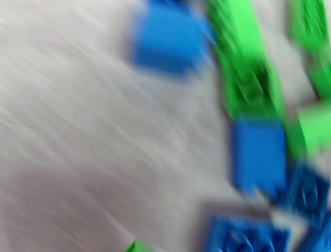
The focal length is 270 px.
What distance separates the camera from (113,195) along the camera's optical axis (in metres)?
0.146

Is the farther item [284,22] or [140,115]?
[284,22]

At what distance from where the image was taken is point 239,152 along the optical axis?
151mm

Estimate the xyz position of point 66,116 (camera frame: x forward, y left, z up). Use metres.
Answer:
(0.152, 0.059, 0.006)

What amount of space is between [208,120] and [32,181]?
11.4 centimetres

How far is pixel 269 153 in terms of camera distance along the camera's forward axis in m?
0.151

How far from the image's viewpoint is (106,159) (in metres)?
0.150

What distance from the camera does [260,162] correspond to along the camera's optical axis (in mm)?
149

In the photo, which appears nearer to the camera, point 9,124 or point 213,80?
point 9,124

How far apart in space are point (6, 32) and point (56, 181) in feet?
0.384

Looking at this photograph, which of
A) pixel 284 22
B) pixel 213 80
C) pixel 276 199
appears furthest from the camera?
pixel 284 22

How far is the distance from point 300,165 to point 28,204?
0.166m

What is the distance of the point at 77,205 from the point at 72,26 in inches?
4.70

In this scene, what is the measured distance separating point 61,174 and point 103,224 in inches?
1.50

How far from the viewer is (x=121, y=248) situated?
0.457ft

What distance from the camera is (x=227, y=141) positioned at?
0.165 meters

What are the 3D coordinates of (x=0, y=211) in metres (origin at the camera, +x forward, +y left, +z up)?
(0.132, 0.100, -0.051)

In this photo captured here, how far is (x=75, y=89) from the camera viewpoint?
15.7cm

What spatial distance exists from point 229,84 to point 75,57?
0.328 ft

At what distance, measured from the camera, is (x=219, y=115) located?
168 millimetres

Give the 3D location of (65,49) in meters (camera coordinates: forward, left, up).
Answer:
(0.163, 0.065, 0.052)

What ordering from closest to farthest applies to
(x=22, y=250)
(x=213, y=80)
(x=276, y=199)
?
1. (x=22, y=250)
2. (x=276, y=199)
3. (x=213, y=80)

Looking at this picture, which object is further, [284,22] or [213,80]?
[284,22]
